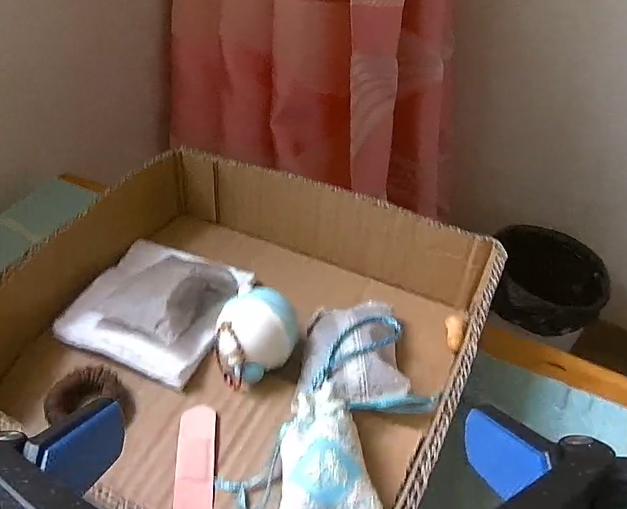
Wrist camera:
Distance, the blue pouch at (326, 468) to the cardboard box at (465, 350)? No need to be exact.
9 cm

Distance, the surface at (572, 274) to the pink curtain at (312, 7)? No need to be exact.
74 cm

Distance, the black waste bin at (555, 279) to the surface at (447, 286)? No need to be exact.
77 cm

